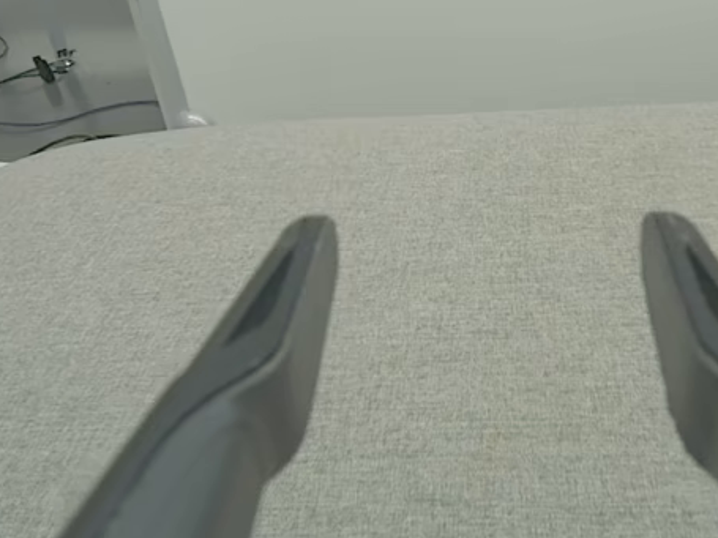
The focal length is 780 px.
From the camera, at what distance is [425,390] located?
268mm

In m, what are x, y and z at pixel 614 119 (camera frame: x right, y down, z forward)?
(0.143, -0.084, 0.410)

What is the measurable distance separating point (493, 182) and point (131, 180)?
0.200 metres

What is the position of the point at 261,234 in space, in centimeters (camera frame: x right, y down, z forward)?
(-4.3, -1.7, 36.1)

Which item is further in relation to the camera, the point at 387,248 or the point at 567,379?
the point at 387,248

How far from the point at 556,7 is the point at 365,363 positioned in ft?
1.484

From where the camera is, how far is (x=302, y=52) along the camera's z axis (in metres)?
0.701

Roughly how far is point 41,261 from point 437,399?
21.5cm

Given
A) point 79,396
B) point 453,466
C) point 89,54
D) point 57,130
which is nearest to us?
point 453,466

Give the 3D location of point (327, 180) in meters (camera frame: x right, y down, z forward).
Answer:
(-0.015, -0.045, 0.392)

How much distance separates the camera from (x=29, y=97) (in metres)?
1.535

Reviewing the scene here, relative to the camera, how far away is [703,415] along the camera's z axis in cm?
7.9

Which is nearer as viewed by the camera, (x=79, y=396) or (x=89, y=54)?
(x=79, y=396)

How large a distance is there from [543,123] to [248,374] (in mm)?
373

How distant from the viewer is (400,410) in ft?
0.865

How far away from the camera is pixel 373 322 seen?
29.9 centimetres

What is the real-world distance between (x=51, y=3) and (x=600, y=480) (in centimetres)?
167.6

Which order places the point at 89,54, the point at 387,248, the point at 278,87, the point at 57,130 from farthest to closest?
the point at 89,54 → the point at 57,130 → the point at 278,87 → the point at 387,248

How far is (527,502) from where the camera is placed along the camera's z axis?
22.8 centimetres

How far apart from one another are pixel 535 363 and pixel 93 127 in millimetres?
1263

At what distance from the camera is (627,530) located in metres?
0.215

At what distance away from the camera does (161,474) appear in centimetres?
7.2

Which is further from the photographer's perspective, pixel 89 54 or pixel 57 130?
pixel 89 54
